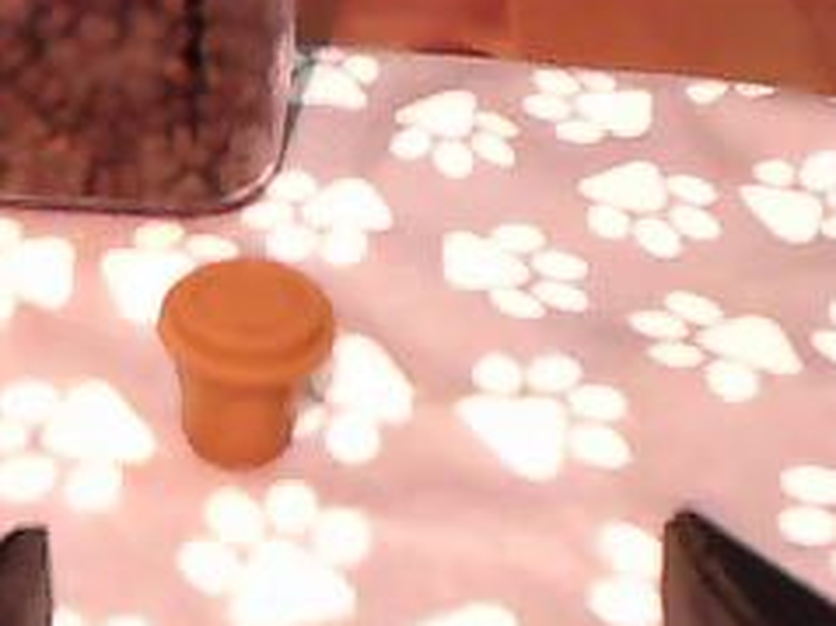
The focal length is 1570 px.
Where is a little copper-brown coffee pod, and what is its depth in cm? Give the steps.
Location: (250, 326)
Edge pixels: (193, 446), (274, 264)
Apparent size = sqrt((274 - 193)**2 + (446 - 264)**2) = 199 px
Physical size ~ 3.6 cm
Depth = focal length * physical size / apparent size = 1570 * 3.6 / 199 = 28.4 cm
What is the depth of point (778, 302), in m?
0.335
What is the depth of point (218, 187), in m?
0.339
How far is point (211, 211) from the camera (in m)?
0.343
